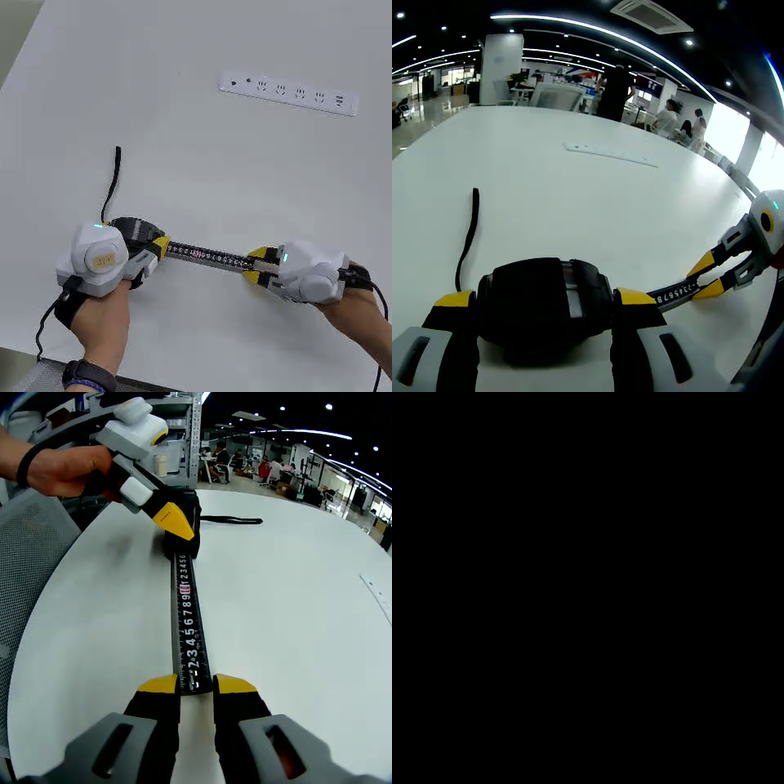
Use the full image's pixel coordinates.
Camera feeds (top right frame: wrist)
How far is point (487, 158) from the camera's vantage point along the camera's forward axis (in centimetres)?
29.9

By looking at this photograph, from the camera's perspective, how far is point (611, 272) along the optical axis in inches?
7.08

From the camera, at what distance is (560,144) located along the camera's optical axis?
1.359 feet

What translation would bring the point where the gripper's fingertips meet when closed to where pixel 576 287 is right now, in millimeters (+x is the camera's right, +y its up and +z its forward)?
(16, 23, -36)

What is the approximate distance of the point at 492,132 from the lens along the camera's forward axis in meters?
0.410

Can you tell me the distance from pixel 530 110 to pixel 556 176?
1.860ft

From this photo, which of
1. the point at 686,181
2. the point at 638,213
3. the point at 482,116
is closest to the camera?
the point at 638,213

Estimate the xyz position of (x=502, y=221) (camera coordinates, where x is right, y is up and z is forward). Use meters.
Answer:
(-0.104, -0.031, 0.193)

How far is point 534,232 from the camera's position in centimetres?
19.4

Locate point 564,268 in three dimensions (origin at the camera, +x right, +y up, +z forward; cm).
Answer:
(-1.1, -3.6, 7.9)

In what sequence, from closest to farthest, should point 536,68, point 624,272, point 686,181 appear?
point 624,272 → point 686,181 → point 536,68

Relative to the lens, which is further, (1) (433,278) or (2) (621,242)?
(2) (621,242)

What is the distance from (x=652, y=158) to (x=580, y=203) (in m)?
0.364

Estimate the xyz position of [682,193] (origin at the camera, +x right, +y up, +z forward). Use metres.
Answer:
(0.238, 0.009, 0.388)

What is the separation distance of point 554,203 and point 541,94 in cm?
111.8

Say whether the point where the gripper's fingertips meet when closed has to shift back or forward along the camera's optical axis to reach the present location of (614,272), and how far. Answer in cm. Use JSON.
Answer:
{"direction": "forward", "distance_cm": 7.0}

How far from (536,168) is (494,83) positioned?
5.009 m

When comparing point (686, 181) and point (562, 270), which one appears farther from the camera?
point (686, 181)

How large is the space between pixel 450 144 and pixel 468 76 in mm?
5751

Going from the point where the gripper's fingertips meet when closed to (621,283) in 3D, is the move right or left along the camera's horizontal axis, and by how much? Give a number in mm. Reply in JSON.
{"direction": "right", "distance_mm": 61}

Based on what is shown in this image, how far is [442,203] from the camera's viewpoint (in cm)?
18.2

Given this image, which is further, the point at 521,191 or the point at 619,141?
the point at 619,141

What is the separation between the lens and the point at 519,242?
6.98 inches

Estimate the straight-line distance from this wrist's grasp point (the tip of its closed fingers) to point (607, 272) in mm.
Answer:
84

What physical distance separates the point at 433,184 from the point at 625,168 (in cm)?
39.7

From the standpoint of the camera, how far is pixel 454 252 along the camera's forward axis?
5.49 inches

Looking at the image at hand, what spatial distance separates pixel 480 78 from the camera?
332.7cm
